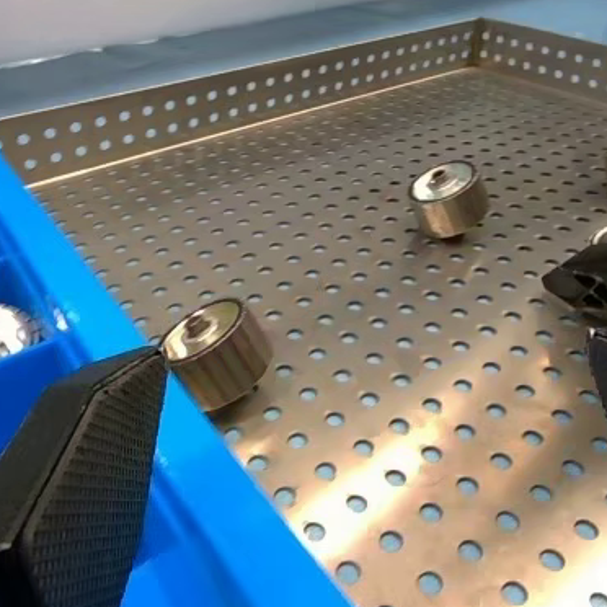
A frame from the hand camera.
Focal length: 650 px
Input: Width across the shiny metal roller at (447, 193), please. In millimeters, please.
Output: 35 mm
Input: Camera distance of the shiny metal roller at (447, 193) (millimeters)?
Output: 311 mm
